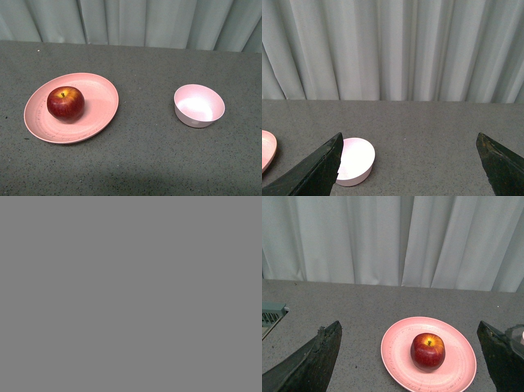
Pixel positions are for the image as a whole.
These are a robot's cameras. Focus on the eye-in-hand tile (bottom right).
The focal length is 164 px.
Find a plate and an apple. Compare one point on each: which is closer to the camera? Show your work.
Plate: at (397, 359), depth ≈ 39.6 cm
Apple: at (427, 352), depth ≈ 33.6 cm
Compare the depths: 33.6 < 39.6
Closer: apple
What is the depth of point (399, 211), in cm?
55.2
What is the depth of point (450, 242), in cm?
59.0
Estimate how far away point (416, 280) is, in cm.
69.4
